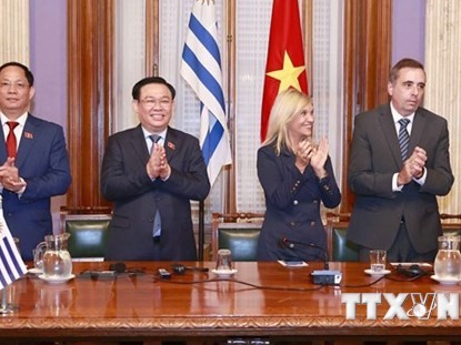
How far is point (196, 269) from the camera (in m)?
3.541
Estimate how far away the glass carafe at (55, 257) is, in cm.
327.3
